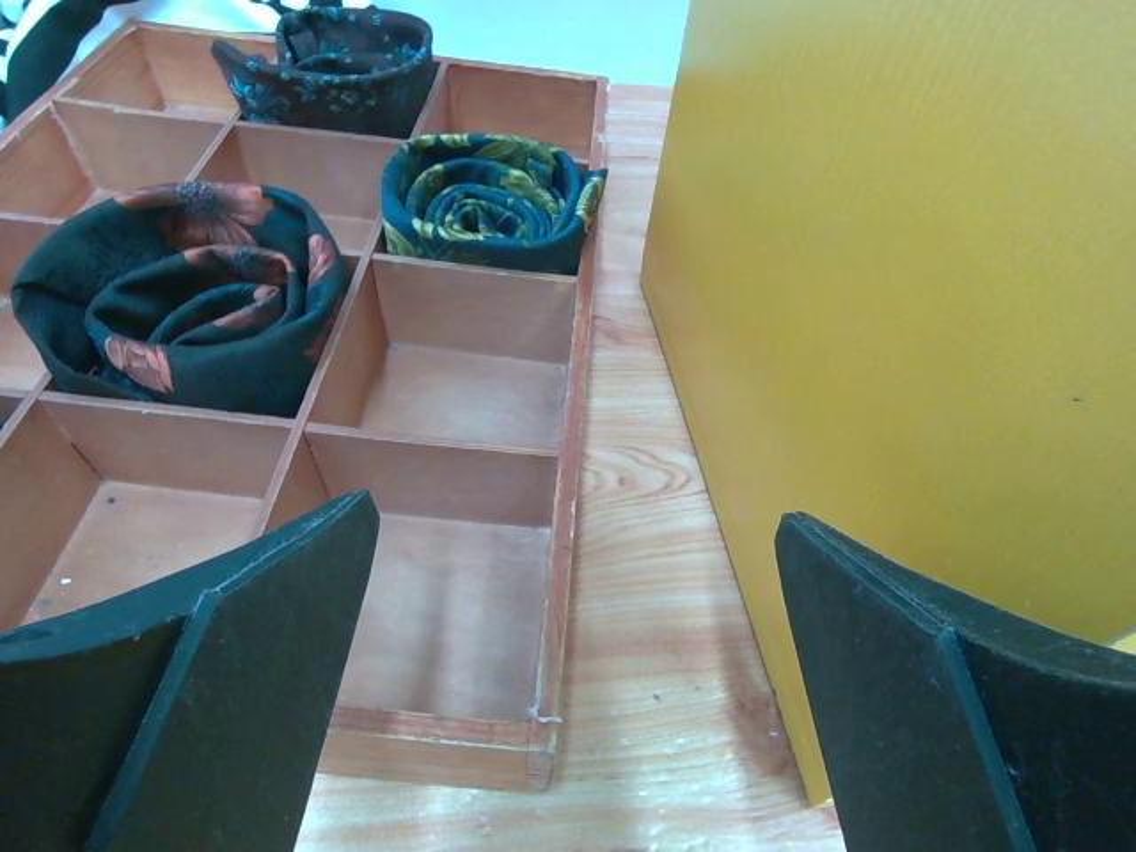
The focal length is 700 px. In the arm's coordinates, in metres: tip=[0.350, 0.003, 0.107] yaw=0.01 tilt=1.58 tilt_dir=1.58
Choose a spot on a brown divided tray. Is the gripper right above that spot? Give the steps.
Brown divided tray: pixel (444, 407)
Where the gripper would land: (564, 618)
Gap right in the picture: about -0.051 m
Gap up in the picture: about 0.110 m
Picture right, in the arm's axes = (cos(yaw), sin(yaw)) = (cos(0.01), sin(0.01)) = (1.000, 0.010)
Picture up, in the arm's axes = (-sin(yaw), cos(yaw)) = (-0.010, 1.000)
Move = gap right * picture right + gap up * picture up = -0.051 * (1.000, 0.010) + 0.110 * (-0.010, 1.000) = (-0.052, 0.109) m
New position = tip + move = (0.350, 0.003) + (-0.052, 0.109) = (0.298, 0.112) m
Length of the move = sqrt((-0.052)^2 + 0.109^2) = 0.121 m
Lined up (within 0.02 m)? 0.121 >= 0.02, so no
